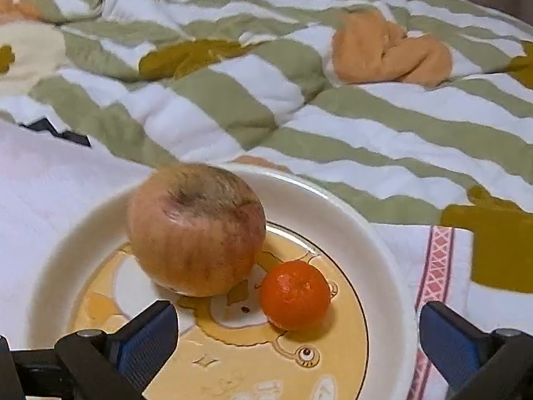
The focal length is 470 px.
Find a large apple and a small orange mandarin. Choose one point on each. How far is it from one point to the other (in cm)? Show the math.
Large apple: pixel (195, 229), depth: about 21.2 cm
Small orange mandarin: pixel (294, 295), depth: about 23.0 cm
Offset in the image plane: about 5.8 cm
Depth offset = 23.0 - 21.2 = 1.8 cm
Total distance = sqrt(offset in the image plane^2 + depth offset^2) = sqrt(5.8^2 + 1.8^2) = 6.1 cm
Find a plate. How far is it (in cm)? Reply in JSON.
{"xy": [66, 251], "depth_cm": 23.9}
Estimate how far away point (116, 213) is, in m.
0.26
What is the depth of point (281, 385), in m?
0.22
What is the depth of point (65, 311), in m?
0.23
